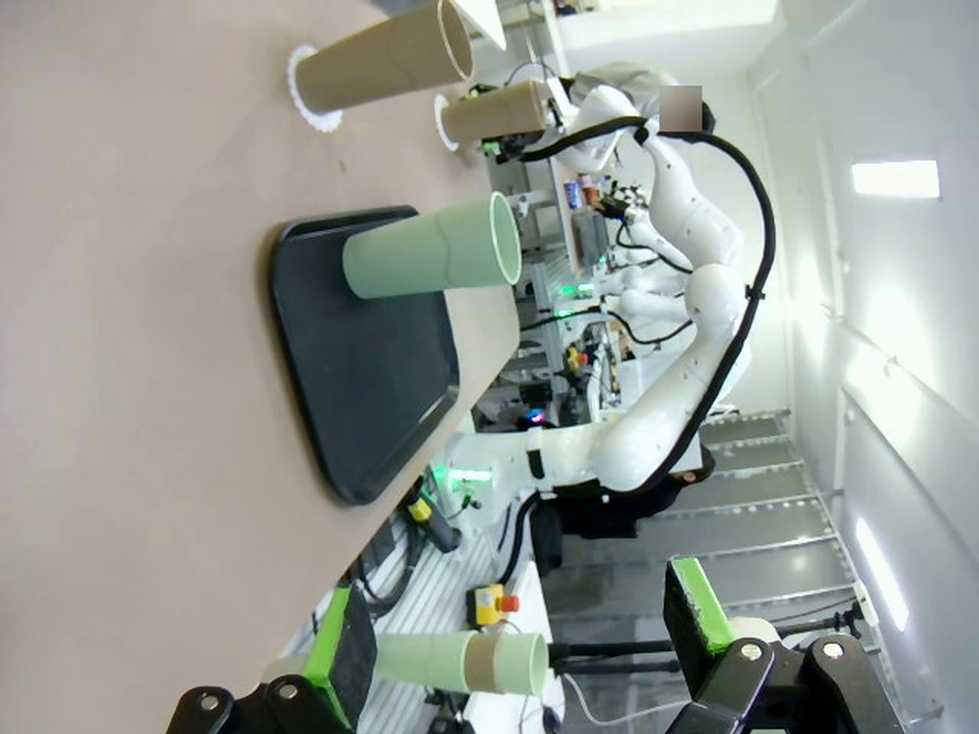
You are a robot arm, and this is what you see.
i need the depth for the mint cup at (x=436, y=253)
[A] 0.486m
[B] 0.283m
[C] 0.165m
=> A
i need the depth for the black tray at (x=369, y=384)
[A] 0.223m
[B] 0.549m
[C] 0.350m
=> B
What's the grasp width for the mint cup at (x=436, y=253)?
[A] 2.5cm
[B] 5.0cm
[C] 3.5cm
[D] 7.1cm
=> D
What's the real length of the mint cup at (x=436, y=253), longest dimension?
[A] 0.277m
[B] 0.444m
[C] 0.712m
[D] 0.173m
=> D
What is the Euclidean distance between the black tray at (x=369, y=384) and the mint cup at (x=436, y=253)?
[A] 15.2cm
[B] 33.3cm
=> A
